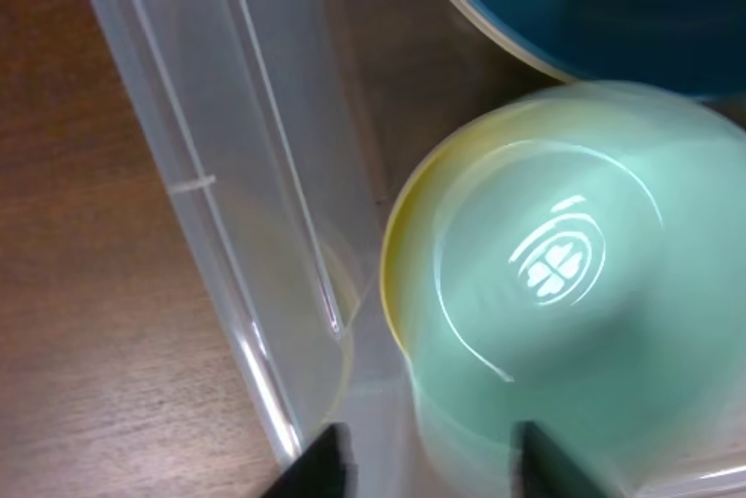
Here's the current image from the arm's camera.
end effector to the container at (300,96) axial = 150 mm.
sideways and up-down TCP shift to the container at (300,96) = 58 mm to the left, 48 mm up.
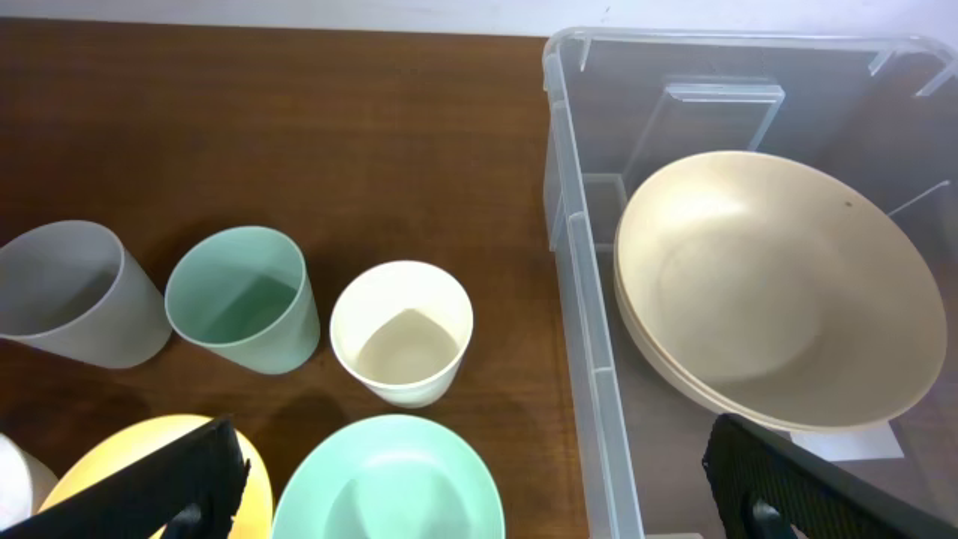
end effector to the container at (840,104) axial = 312 mm.
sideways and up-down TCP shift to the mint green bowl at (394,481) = 53 mm to the left, 177 mm down.
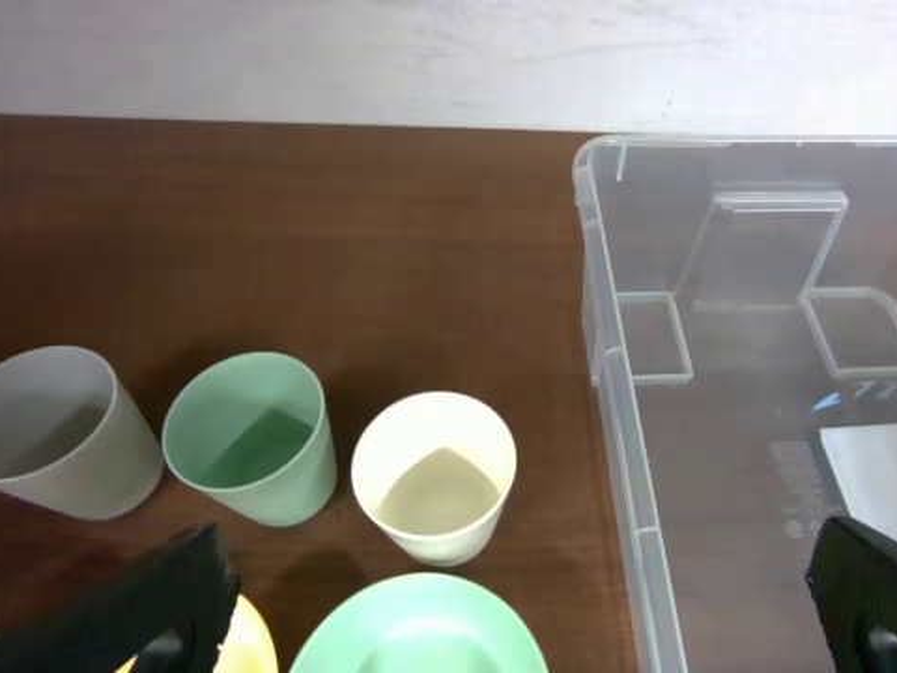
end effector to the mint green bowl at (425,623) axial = 145 mm.
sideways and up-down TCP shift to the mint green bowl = 53 mm to the left, 198 mm down.
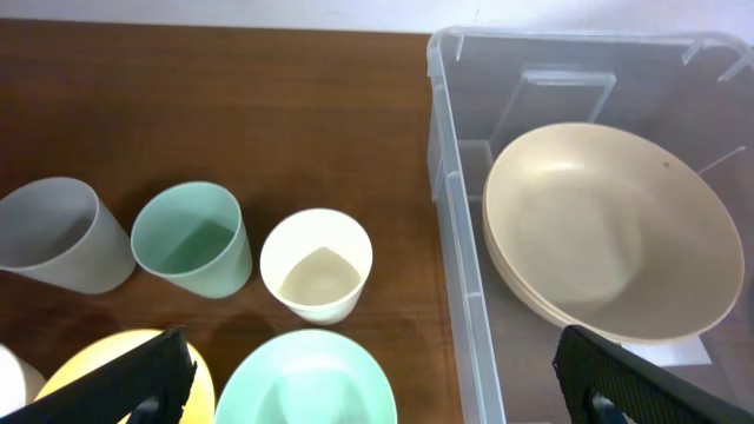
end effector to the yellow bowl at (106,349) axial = 127 mm.
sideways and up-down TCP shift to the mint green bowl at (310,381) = 53 mm to the left, 180 mm down.
